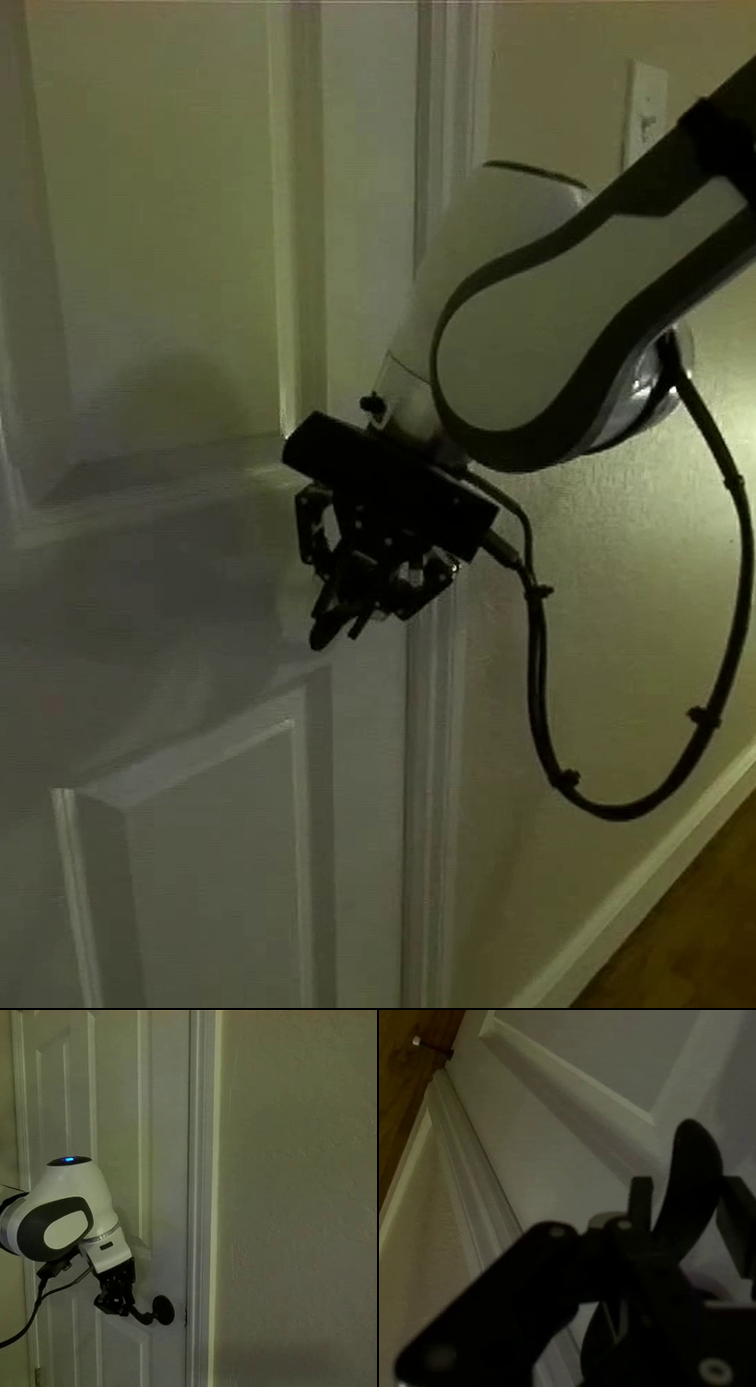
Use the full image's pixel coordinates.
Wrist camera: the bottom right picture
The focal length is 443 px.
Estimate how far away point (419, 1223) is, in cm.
73.4
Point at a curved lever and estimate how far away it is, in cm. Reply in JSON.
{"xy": [691, 1175], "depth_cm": 16.4}
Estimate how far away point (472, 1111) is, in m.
0.675
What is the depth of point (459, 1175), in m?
0.577
